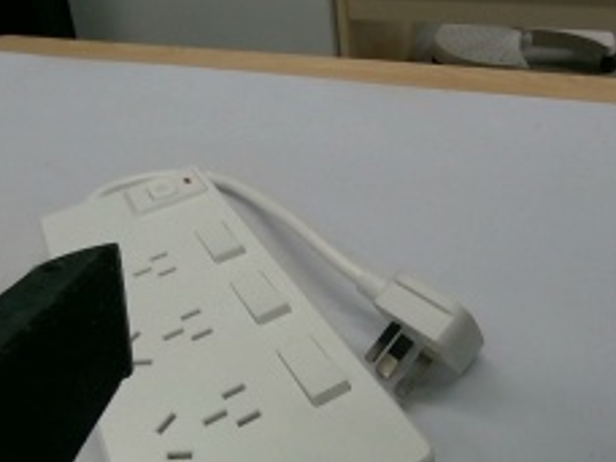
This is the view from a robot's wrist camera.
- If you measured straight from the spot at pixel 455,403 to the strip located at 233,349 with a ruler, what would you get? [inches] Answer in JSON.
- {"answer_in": 3.2}
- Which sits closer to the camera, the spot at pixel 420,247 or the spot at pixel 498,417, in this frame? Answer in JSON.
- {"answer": "spot at pixel 498,417"}
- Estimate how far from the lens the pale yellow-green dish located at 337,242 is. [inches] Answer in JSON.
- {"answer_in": null}
